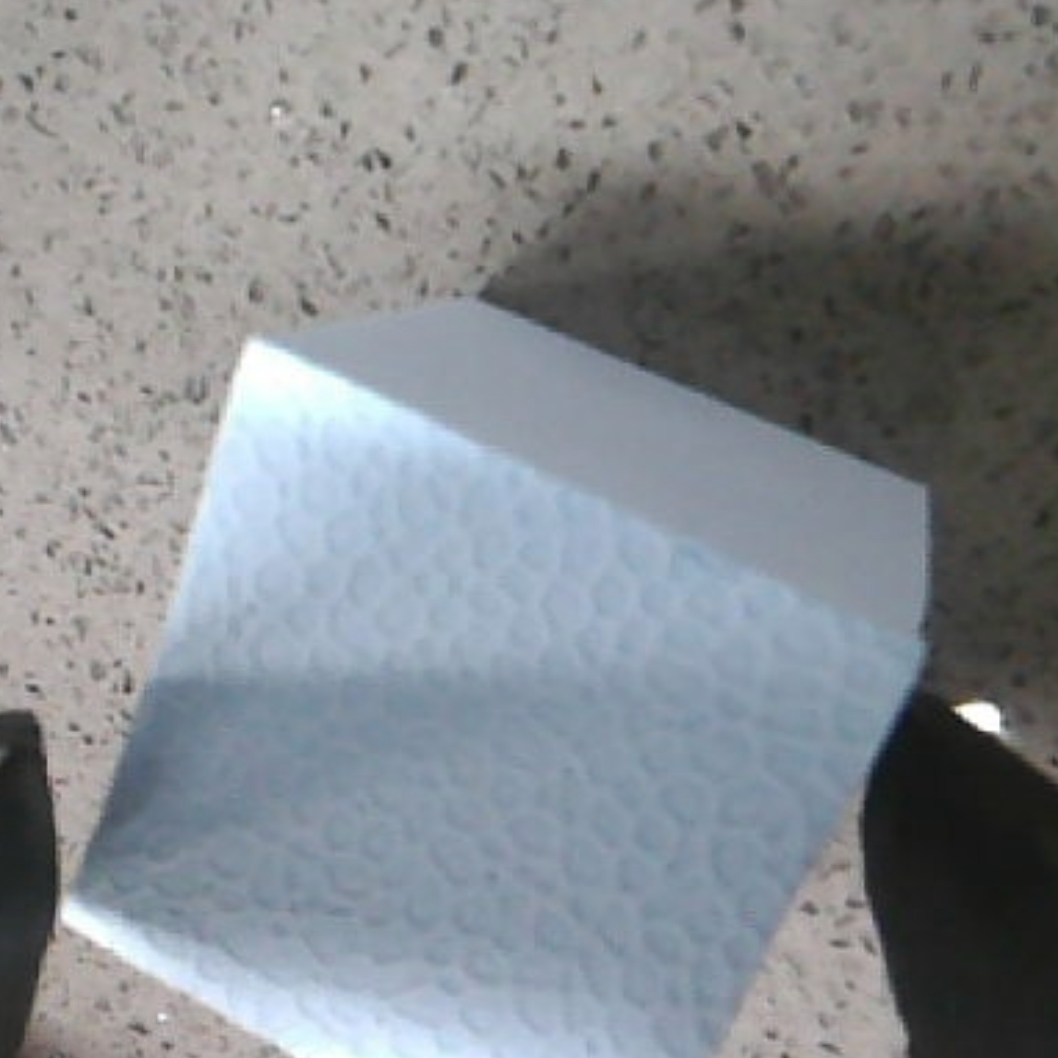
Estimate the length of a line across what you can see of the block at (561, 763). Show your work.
Actual span ~ 5.6 cm
Opposite edges: (175, 602), (806, 866)
Span in the image = sqrt((806 - 175)**2 + (866 - 602)**2) = 684 px
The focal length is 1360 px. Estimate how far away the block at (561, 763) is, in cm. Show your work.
Distance from the camera = focal length * actual span / span in the image = 1360 * 5.6 / 684 = 11.1 cm
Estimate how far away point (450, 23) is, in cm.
16.7
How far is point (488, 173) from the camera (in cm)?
16.8
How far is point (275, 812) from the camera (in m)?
0.118
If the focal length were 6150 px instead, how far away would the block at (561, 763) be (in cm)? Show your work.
Distance from the camera = focal length * actual span / span in the image = 6150 * 5.6 / 684 = 50.4 cm
